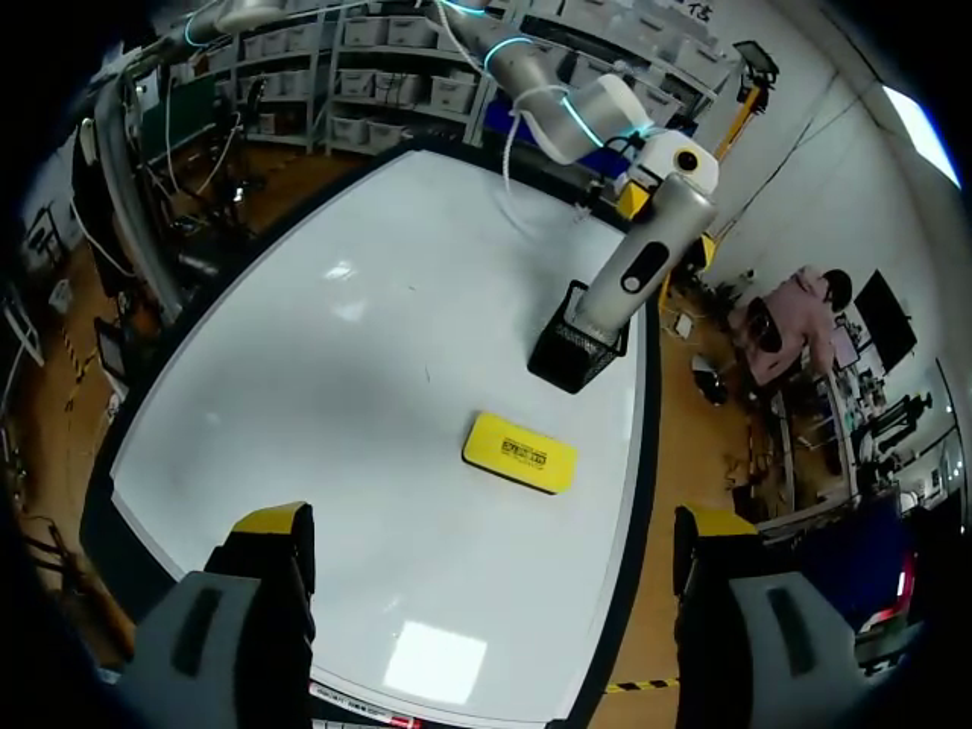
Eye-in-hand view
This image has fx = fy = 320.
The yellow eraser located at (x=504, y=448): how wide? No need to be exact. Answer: 2 in
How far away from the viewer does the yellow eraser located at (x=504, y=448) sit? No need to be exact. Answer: 12 in
